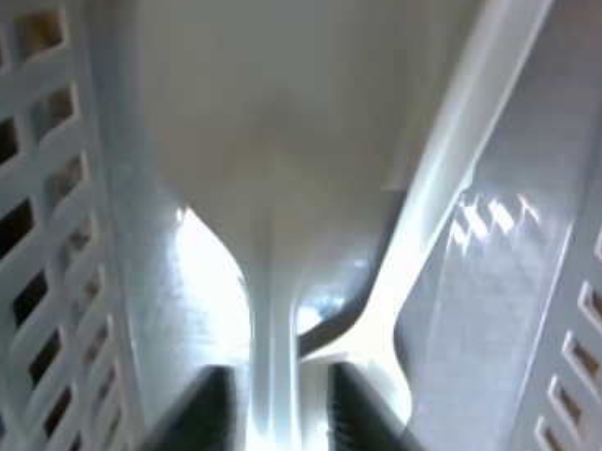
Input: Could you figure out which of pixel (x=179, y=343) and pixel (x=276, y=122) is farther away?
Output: pixel (x=179, y=343)
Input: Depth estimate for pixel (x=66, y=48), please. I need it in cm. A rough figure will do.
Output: around 9 cm
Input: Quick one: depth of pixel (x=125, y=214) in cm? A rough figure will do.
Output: around 11 cm
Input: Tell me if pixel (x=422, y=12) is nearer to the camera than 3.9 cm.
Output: no
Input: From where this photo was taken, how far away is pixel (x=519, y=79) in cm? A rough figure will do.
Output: around 10 cm
